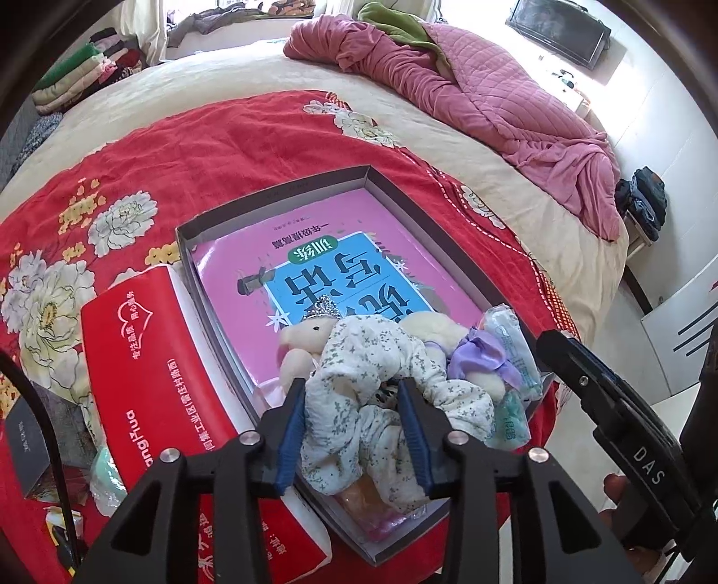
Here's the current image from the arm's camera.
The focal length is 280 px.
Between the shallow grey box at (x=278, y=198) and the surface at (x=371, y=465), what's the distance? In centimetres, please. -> Roughly 24.9 centimetres.
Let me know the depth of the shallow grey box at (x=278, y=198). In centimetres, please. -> Roughly 25.4 centimetres.
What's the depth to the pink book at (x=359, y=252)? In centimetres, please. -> Roughly 25.9 centimetres.
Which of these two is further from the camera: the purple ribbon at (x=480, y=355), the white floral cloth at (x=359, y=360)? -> The purple ribbon.
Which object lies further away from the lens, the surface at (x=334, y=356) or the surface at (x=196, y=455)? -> The surface at (x=334, y=356).
